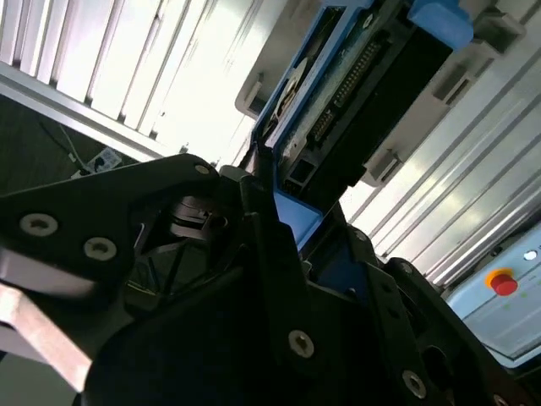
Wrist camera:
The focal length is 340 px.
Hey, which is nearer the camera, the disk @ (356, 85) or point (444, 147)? The disk @ (356, 85).
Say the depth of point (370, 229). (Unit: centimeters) ~47.0 cm.
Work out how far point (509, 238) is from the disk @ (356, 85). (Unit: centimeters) ~47.6 cm.
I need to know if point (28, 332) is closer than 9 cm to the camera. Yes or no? Yes.
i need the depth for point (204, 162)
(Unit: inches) ~4.4 in.
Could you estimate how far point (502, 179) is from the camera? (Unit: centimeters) ~42.7 cm.
